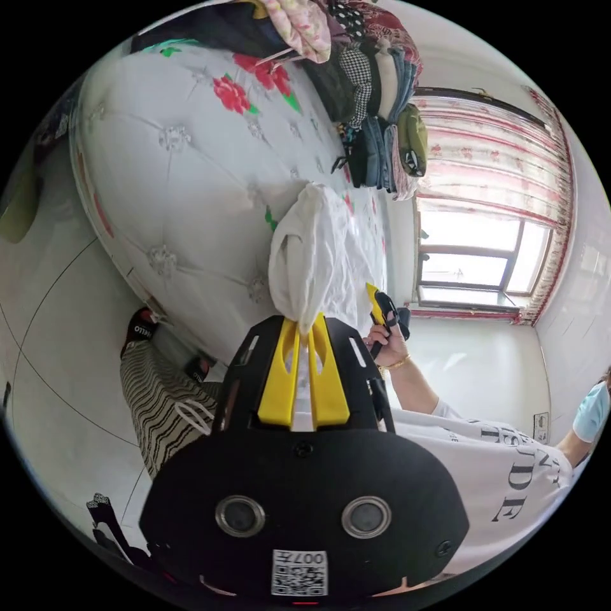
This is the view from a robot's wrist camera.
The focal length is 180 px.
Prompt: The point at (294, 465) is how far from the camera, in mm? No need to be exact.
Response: approx. 41 mm

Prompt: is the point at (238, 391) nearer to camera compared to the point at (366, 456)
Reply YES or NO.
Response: NO

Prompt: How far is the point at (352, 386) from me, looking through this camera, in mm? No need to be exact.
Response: approx. 73 mm

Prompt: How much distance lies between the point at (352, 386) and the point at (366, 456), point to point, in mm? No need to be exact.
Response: approx. 32 mm

